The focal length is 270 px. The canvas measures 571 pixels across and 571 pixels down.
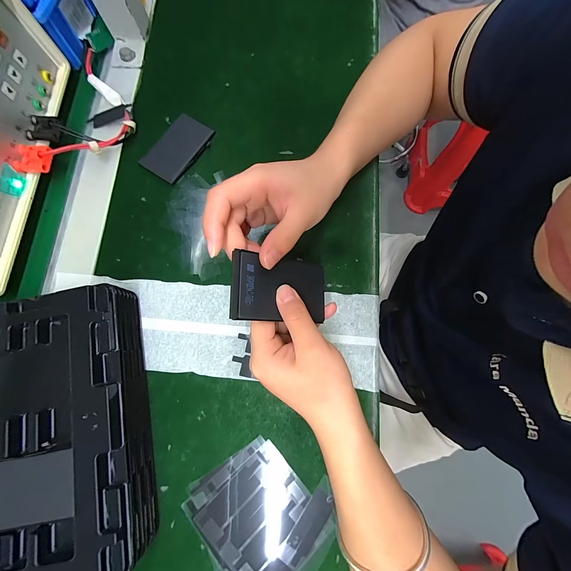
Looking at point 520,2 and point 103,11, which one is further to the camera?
point 103,11

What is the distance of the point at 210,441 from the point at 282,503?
0.270 feet

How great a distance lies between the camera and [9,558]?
19.4 cm

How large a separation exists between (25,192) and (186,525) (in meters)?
0.361

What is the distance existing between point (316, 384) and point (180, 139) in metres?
0.305

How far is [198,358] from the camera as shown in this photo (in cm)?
26.5

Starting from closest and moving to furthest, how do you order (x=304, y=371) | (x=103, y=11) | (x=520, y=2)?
(x=304, y=371) → (x=520, y=2) → (x=103, y=11)

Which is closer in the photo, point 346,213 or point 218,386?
point 218,386

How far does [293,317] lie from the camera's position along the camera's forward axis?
0.615 feet

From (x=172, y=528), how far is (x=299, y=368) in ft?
0.637

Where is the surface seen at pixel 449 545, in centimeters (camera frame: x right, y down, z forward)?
(51.0, 80.6, 83.2)

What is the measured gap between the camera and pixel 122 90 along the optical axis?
0.324 metres

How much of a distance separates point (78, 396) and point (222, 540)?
17.2 cm

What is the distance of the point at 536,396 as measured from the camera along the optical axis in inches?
7.70

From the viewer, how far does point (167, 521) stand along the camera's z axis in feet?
0.762

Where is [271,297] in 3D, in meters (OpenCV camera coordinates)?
(-0.011, 0.010, 0.209)

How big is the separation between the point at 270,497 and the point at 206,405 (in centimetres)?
9.8

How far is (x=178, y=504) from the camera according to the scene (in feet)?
0.779

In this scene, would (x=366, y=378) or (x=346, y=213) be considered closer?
(x=366, y=378)

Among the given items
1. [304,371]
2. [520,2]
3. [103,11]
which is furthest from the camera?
[103,11]

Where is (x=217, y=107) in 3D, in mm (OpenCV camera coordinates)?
(-84, -218, 329)

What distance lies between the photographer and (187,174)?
0.305 meters

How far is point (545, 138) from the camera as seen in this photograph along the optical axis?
0.623ft
